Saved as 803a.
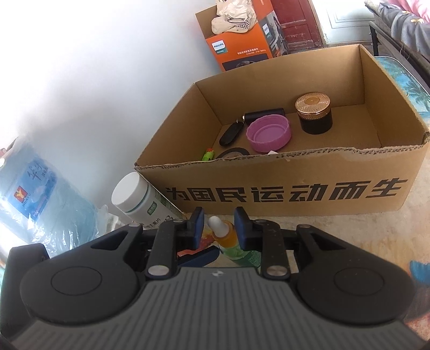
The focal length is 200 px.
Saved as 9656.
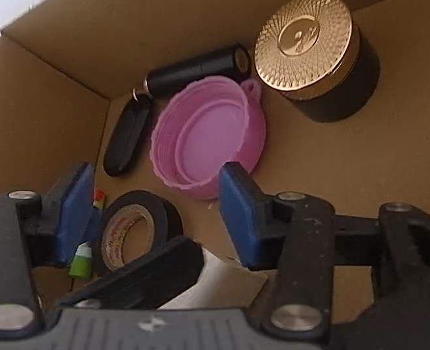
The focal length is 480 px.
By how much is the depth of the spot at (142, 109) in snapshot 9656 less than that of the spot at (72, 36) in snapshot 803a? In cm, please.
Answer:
24.8 cm
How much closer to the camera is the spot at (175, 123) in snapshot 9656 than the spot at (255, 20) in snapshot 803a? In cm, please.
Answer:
66.0 cm
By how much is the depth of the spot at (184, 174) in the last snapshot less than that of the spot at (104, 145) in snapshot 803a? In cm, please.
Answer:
50.8 cm
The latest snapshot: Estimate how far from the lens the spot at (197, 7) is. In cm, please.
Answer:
28.8 cm
